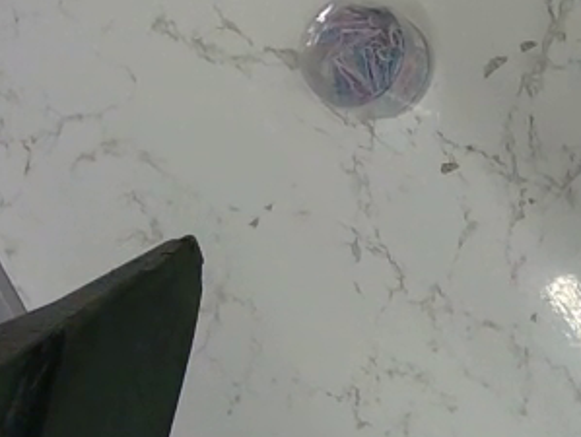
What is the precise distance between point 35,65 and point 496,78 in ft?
1.047

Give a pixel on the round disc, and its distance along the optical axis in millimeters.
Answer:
(368, 57), 392 millimeters

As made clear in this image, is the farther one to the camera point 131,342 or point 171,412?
point 171,412

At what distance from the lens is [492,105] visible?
405mm

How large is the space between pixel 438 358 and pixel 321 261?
0.088 meters

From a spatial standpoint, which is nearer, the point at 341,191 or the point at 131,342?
the point at 131,342

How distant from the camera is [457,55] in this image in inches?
16.26

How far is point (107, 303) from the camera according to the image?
0.113m

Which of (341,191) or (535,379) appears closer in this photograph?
(535,379)

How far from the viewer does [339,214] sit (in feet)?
1.469

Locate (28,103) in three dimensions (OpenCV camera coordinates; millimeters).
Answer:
(-176, -79, 551)

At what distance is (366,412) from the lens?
443mm

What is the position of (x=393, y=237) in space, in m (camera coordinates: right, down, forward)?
(0.059, 0.011, 0.433)

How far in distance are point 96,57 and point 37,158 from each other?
0.081 m

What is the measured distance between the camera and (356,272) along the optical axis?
0.444 m

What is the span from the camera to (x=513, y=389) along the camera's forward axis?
40.4 cm

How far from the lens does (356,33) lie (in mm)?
395

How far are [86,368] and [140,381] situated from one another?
0.064 ft
